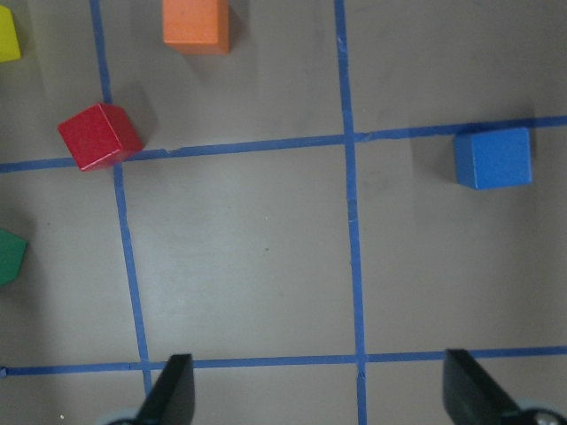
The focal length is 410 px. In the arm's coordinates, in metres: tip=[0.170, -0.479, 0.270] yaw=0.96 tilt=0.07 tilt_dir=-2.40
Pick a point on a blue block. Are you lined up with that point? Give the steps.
Blue block: pixel (493, 159)
Going straight down, the gripper lands at: (316, 241)
Offset right in the image ~ 0.158 m
Offset up in the image ~ 0.080 m
Image right, in the arm's axes = (cos(yaw), sin(yaw)) = (cos(0.96), sin(0.96)) = (0.574, 0.819)
Image up, in the arm's axes = (-sin(yaw), cos(yaw)) = (-0.819, 0.574)
Move = offset right * image right + offset up * image up = 0.158 * (0.574, 0.819) + 0.080 * (-0.819, 0.574) = (0.025, 0.175) m
Target = tip + move = (0.170, -0.479) + (0.025, 0.175) = (0.195, -0.304) m
Distance to move = sqrt(0.025**2 + 0.175**2) = 0.177 m
Lined up (within 0.02 m)? 0.177 >= 0.02, so no
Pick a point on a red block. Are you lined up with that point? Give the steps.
Red block: pixel (99, 136)
Going straight down, the gripper lands at: (316, 241)
Offset right in the image ~ -0.199 m
Offset up in the image ~ 0.112 m
Image right, in the arm's axes = (cos(yaw), sin(yaw)) = (cos(0.96), sin(0.96)) = (0.574, 0.819)
Image up, in the arm's axes = (-sin(yaw), cos(yaw)) = (-0.819, 0.574)
Move = offset right * image right + offset up * image up = -0.199 * (0.574, 0.819) + 0.112 * (-0.819, 0.574) = (-0.206, -0.099) m
Target = tip + move = (0.170, -0.479) + (-0.206, -0.099) = (-0.036, -0.578) m
Distance to move = sqrt((-0.206)**2 + (-0.099)**2) = 0.229 m
Lined up (within 0.02 m)? 0.229 >= 0.02, so no
